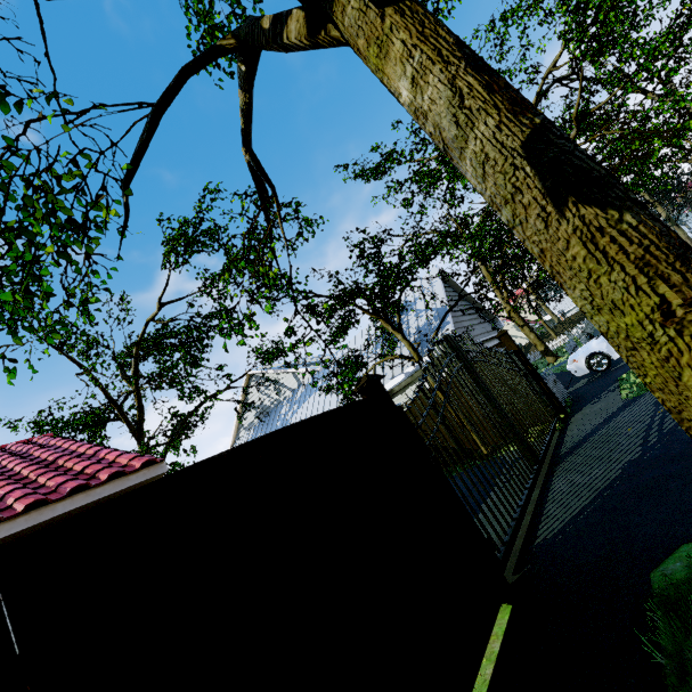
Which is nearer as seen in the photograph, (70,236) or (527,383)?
(70,236)

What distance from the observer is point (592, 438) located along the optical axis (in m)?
6.51

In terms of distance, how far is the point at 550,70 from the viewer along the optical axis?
15288 mm

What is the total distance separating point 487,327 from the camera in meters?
16.1

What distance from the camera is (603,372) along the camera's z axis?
37.8 feet

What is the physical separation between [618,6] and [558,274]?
13.3 meters

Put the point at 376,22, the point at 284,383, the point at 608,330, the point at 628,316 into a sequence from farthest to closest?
the point at 284,383
the point at 376,22
the point at 608,330
the point at 628,316

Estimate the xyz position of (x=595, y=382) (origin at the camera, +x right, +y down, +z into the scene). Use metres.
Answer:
(7.51, 1.11, 10.80)

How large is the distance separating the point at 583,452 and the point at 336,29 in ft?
22.3

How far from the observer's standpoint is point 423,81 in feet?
7.08

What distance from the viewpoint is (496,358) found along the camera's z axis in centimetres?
827

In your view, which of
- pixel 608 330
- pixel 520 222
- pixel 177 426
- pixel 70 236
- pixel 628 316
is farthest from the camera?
pixel 177 426

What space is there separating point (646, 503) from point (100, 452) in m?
9.36

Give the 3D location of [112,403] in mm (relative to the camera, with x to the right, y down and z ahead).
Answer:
(-11186, 2757, 17670)

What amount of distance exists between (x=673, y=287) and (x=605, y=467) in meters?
4.59

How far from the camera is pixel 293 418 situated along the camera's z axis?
744 inches

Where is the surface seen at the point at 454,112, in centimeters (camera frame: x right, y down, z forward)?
(62, -132, 208)

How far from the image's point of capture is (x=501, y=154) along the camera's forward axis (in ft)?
6.43

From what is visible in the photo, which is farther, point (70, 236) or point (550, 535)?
point (550, 535)

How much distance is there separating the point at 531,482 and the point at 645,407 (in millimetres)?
2754

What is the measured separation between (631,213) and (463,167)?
907 millimetres

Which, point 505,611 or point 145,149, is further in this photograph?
point 145,149

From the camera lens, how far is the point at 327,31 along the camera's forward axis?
8.86ft
